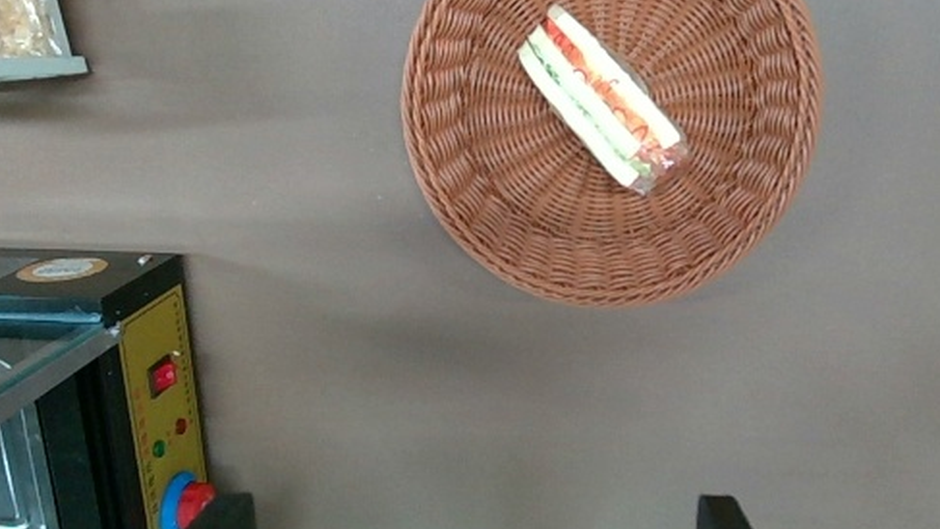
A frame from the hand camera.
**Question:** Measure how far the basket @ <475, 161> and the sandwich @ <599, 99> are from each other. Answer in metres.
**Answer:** 0.134 metres.

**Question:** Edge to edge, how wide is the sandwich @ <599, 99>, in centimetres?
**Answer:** 5.2 centimetres.

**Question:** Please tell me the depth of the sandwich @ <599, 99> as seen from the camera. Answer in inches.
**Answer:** 19.1 inches.

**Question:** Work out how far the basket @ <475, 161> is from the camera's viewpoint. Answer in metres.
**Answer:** 0.582 metres.

